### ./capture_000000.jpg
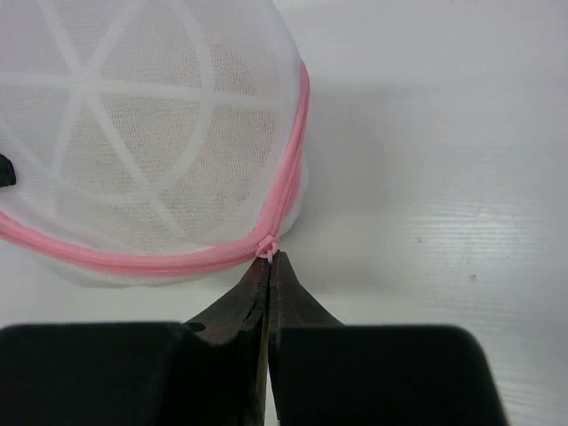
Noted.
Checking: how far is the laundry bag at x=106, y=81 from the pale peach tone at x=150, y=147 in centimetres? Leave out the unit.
3.5
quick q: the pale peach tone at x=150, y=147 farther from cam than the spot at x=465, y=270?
No
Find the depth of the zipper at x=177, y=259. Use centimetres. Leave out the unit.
14.2
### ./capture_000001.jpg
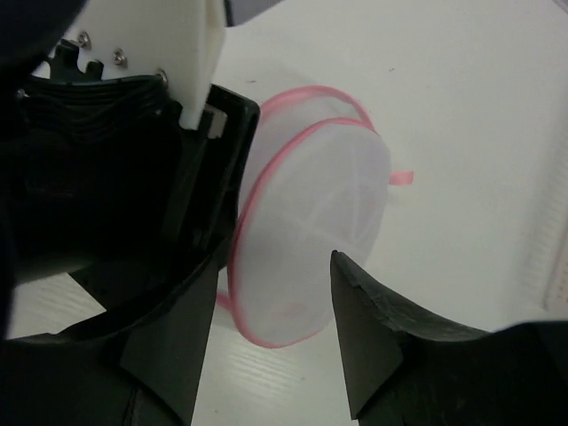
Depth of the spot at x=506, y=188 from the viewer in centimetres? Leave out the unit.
39.2
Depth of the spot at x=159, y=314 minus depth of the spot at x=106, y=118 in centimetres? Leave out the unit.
-2.1
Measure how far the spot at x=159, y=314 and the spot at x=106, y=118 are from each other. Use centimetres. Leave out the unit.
6.2
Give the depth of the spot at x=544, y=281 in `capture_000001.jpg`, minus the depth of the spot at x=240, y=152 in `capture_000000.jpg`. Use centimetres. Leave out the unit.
26.3
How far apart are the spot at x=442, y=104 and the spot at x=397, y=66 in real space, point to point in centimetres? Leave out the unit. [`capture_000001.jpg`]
6.4
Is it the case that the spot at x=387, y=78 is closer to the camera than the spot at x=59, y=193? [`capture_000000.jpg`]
No
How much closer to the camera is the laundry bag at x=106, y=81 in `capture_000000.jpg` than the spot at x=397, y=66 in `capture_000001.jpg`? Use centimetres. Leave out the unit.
20.4
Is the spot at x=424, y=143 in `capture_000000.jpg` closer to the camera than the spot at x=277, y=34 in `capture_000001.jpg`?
Yes
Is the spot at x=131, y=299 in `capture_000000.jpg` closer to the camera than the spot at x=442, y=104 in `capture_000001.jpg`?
Yes
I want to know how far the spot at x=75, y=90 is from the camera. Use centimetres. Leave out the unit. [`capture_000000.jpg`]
14.8
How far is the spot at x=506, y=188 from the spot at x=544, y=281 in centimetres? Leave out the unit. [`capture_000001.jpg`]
12.3
